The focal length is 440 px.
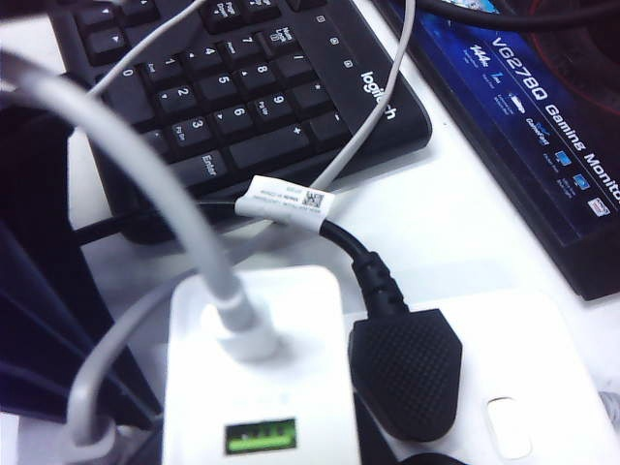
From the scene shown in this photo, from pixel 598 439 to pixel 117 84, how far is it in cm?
23.1

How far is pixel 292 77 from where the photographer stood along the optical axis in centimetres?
20.5

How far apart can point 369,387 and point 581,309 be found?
0.390ft

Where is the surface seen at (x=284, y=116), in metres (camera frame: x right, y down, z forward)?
(-0.014, -0.051, 0.198)

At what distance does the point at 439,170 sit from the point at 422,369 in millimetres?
117

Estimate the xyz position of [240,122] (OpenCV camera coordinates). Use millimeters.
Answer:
(-33, -48, 196)

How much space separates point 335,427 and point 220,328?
28 mm

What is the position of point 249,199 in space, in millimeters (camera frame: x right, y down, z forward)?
(-27, -13, 179)

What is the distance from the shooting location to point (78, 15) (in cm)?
21.2

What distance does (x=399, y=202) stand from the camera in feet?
0.684

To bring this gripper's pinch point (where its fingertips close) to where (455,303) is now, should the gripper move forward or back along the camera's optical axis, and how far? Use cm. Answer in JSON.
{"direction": "forward", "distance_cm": 5.5}

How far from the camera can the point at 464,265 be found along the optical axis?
197 mm

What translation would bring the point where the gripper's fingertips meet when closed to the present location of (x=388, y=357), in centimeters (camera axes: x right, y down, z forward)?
(3.1, 0.0, 3.5)

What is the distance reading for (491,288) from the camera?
193 millimetres

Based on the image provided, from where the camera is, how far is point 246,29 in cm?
21.8

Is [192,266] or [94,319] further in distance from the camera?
[192,266]

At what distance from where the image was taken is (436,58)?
0.783 feet

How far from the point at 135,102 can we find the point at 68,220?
9.8cm

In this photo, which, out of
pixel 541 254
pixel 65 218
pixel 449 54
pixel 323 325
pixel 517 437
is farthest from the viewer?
pixel 449 54

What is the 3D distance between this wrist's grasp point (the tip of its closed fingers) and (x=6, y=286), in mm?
64

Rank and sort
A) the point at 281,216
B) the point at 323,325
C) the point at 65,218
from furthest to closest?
the point at 281,216 > the point at 65,218 > the point at 323,325

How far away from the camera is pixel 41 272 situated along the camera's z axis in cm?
11.1

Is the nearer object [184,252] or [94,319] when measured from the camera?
[94,319]

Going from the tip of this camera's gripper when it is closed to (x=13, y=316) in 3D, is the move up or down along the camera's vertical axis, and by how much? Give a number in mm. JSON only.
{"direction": "up", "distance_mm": 19}

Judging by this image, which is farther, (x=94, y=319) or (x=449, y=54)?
(x=449, y=54)

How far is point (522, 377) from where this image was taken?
0.143m

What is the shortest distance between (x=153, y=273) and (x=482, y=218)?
151mm
